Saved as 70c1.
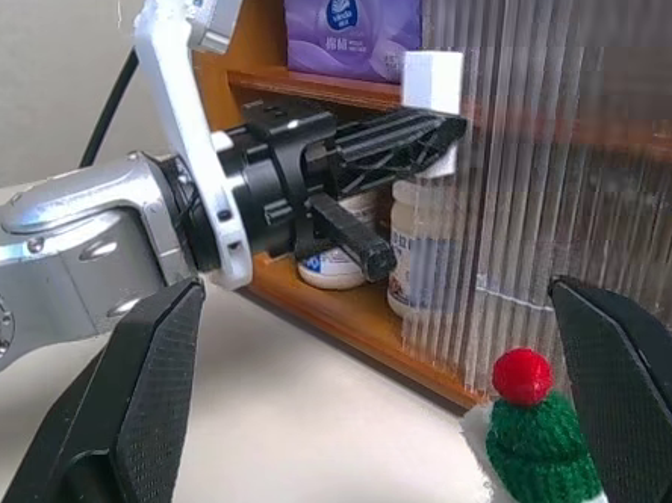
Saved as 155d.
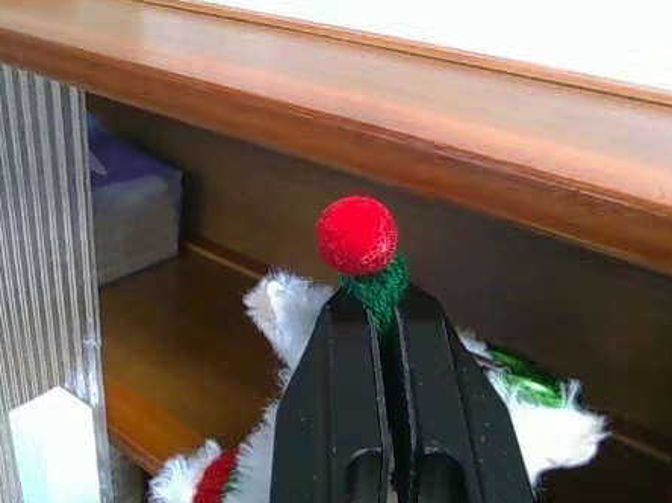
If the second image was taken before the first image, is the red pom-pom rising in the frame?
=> no
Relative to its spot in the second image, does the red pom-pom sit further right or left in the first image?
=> right
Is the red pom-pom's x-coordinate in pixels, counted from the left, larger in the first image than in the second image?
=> yes
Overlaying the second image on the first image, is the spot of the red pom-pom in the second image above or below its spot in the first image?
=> above
